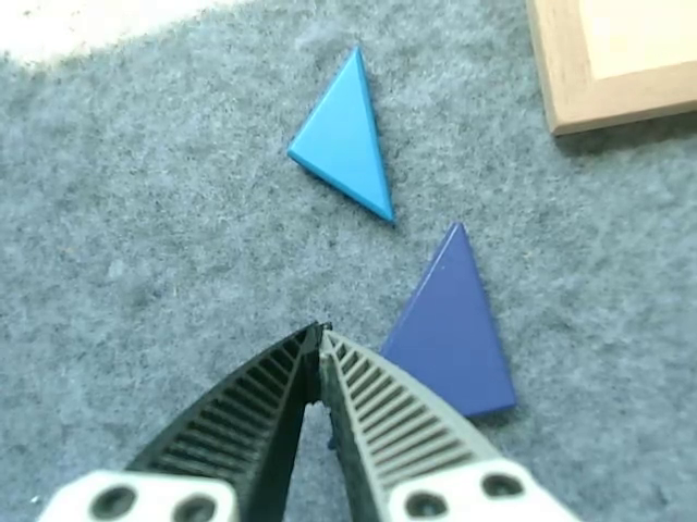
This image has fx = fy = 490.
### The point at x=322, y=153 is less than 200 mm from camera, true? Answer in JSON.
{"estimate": true}

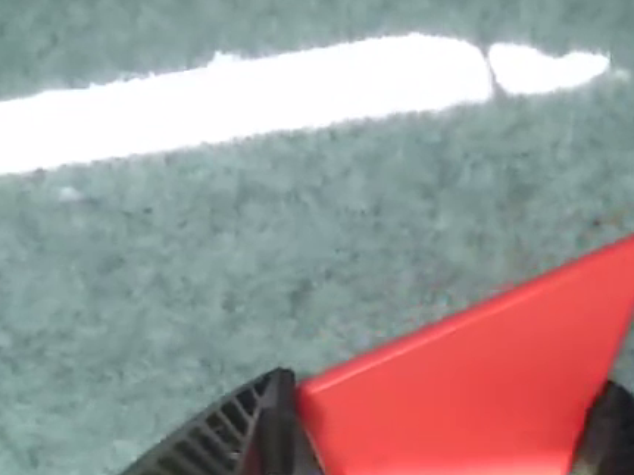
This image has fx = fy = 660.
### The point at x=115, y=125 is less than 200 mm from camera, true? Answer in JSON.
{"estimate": true}

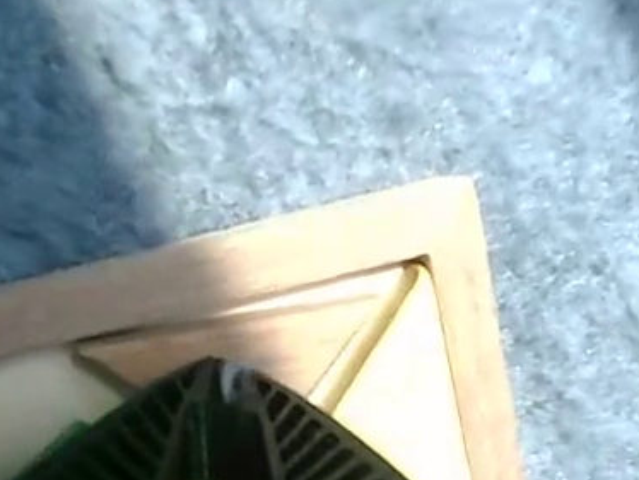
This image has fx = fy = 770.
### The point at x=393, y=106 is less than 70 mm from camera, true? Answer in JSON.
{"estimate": false}

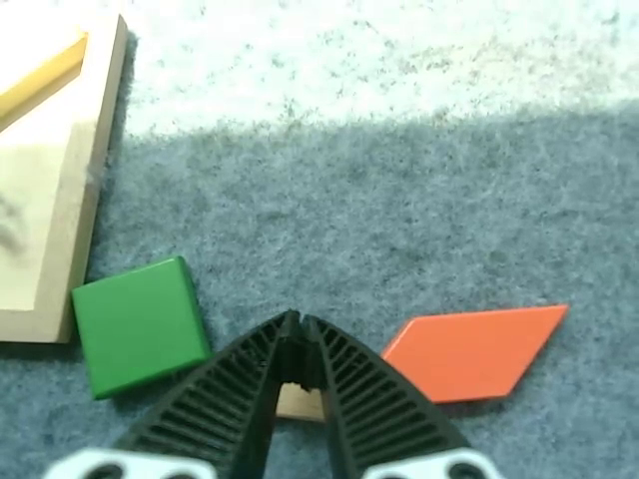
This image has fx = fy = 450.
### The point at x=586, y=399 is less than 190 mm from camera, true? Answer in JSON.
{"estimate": true}

